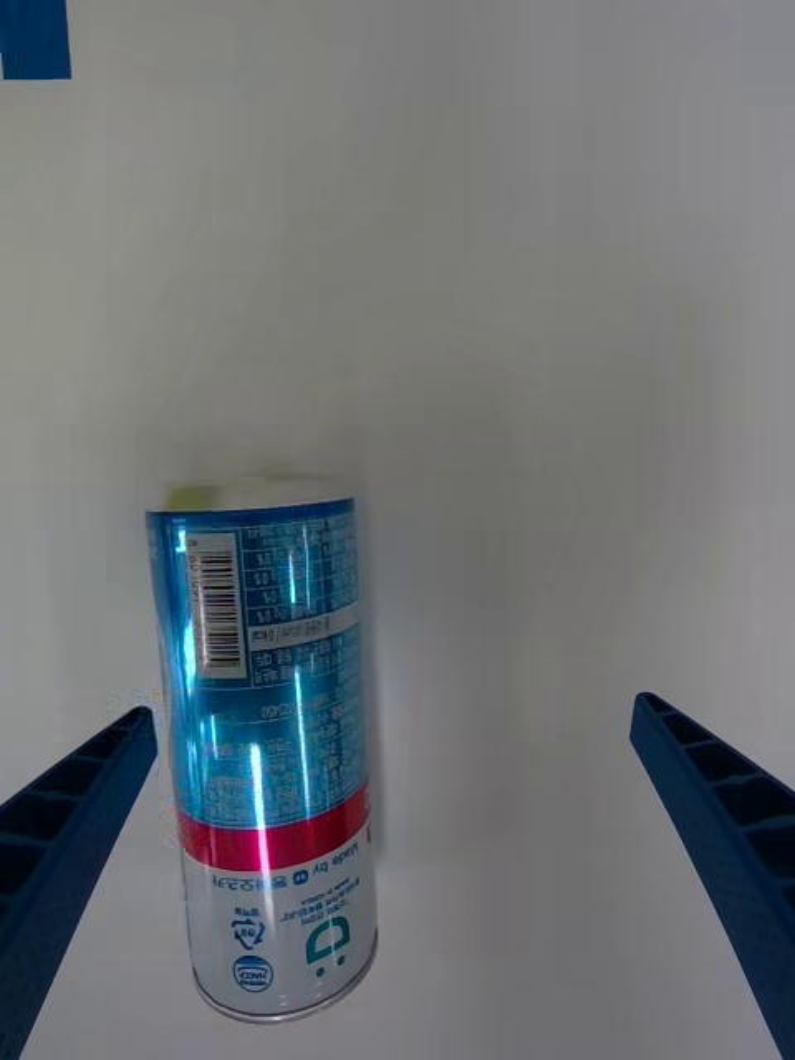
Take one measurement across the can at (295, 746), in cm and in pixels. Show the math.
Actual span ≈ 5.0 cm
Opposite edges: (169, 757), (367, 740)
Span in the image = √((367 - 169)² + (757 - 740)²) = 199 px
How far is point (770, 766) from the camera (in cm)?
20.3
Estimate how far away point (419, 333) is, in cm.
18.7
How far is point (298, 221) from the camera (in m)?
0.183
